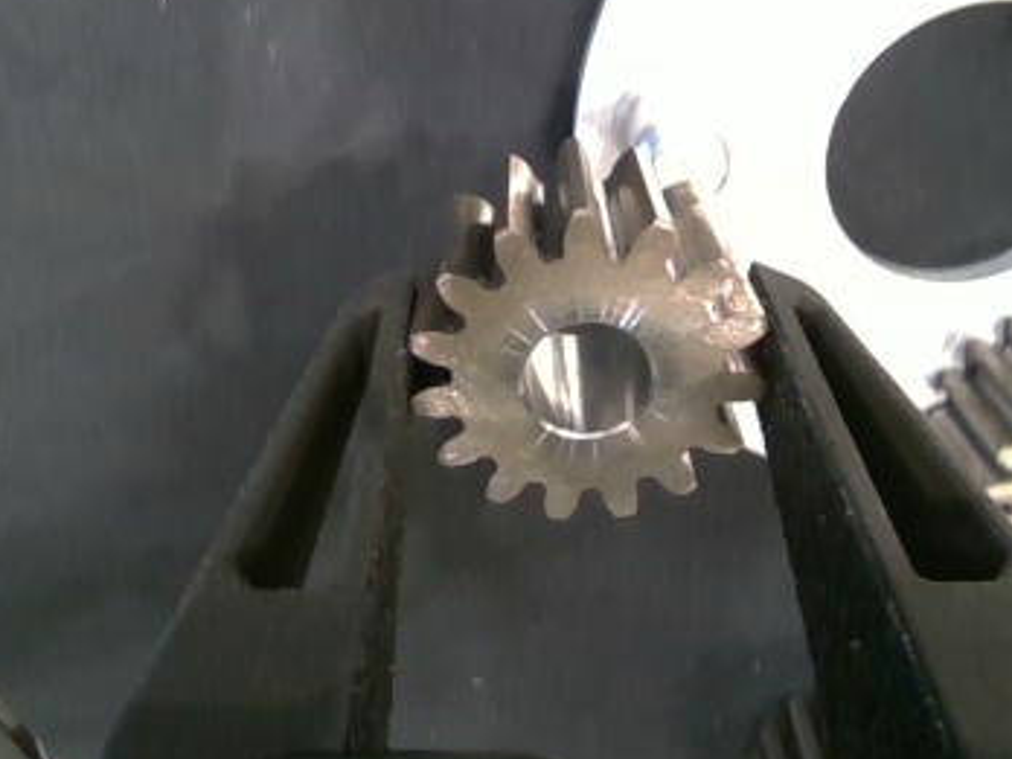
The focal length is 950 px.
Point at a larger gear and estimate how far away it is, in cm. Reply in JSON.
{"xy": [583, 385], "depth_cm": 11.2}
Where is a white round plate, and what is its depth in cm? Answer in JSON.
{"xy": [769, 79], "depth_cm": 16.0}
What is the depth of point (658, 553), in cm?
21.2
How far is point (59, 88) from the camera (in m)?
0.170
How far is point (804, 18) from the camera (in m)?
0.154
